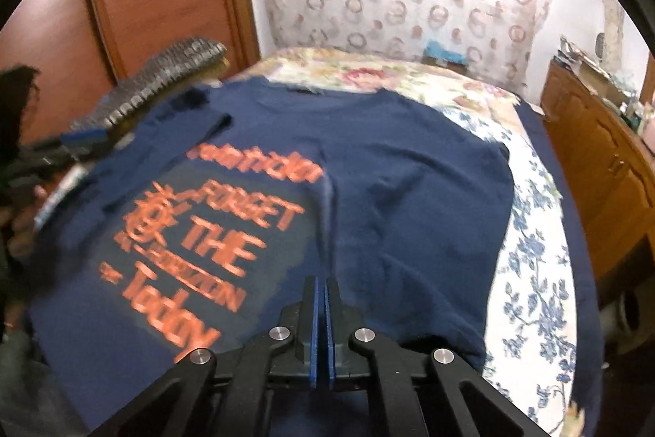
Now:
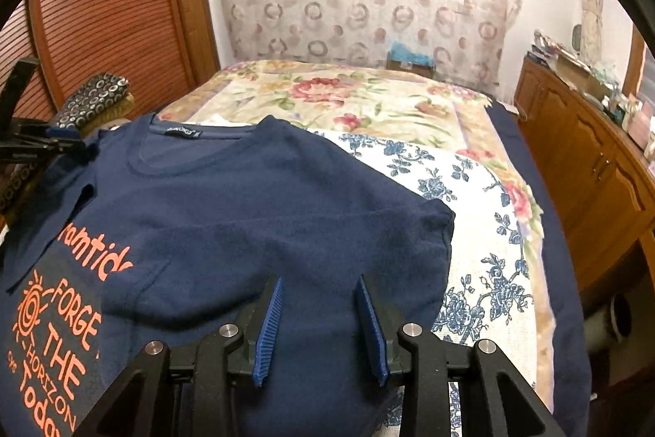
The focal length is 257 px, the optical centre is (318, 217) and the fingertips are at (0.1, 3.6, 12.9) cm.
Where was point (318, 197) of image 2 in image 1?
[430, 134]
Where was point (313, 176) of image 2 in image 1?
[423, 123]
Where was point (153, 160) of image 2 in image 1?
[284, 104]
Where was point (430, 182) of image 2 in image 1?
[490, 139]
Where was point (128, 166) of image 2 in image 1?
[261, 106]
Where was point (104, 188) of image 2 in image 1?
[238, 120]
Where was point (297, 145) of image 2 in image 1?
[407, 106]
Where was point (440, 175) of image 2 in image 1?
[494, 136]
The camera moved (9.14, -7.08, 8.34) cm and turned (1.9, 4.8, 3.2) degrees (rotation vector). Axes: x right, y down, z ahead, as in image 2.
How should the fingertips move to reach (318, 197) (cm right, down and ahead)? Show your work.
In image 1: (430, 134)
Lens distortion: too large to triangulate
Depth ≈ 16.9 cm
Right of the camera = (x − centre x) × depth / focal length = (318 − 318) × 16.9 / 257 = 0.0 cm
Down from the camera = (y − centre y) × depth / focal length = (197 − 217) × 16.9 / 257 = -1.3 cm
From the fingertips = (right, down, depth) − fingertips = (0.0, -1.3, 16.9) − (0.1, 3.6, 12.9) = (-0.1, -4.9, 4.0) cm
If I closed now, would that point be between the fingertips? no
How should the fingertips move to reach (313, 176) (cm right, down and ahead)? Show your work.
In image 1: (423, 123)
Lens distortion: too large to triangulate
Depth ≈ 18.0 cm
Right of the camera = (x − centre x) × depth / focal length = (313 − 318) × 18.0 / 257 = -0.4 cm
Down from the camera = (y − centre y) × depth / focal length = (176 − 217) × 18.0 / 257 = -2.9 cm
From the fingertips = (right, down, depth) − fingertips = (-0.4, -2.9, 18.0) − (0.1, 3.6, 12.9) = (-0.5, -6.5, 5.1) cm
If I closed now, would that point be between the fingertips? no
